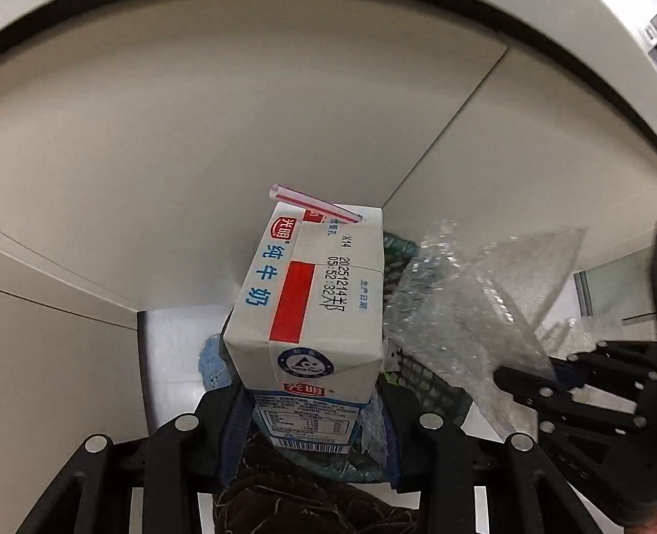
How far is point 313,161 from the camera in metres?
0.211

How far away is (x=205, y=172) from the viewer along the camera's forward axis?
200 millimetres

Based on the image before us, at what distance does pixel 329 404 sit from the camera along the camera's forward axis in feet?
0.310

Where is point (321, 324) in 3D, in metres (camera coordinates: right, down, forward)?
(-0.002, 0.014, 0.077)

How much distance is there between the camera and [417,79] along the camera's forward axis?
0.141m

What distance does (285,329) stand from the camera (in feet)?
0.249

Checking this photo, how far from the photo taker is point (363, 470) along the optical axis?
0.901ft

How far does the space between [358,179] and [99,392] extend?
1.751 feet

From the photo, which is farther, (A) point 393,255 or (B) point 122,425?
(B) point 122,425

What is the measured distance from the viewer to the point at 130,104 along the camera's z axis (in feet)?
0.394

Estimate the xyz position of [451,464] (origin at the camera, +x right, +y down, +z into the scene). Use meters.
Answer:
(0.029, 0.043, 0.056)

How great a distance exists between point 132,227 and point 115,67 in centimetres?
18.6

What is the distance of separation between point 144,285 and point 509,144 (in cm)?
50.8

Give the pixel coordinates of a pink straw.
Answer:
[310,203]

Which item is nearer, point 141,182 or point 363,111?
point 363,111

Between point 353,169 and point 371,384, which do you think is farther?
point 353,169

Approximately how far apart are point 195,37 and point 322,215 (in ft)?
0.315

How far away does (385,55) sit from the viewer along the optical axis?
0.409 feet
